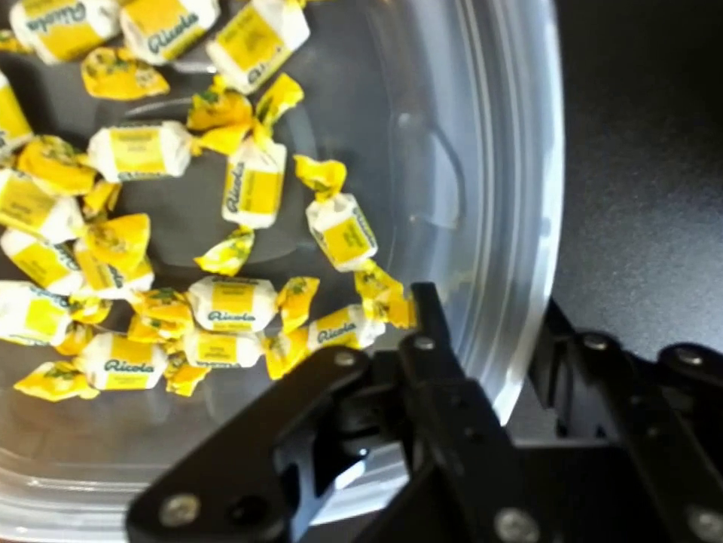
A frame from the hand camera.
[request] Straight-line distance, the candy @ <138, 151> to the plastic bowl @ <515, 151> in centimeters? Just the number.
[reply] 9.6
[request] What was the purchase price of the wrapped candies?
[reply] The photo cannot tell.
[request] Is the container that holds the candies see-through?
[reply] Yes, it is.
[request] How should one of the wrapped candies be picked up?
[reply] Grip it gently around its middle.
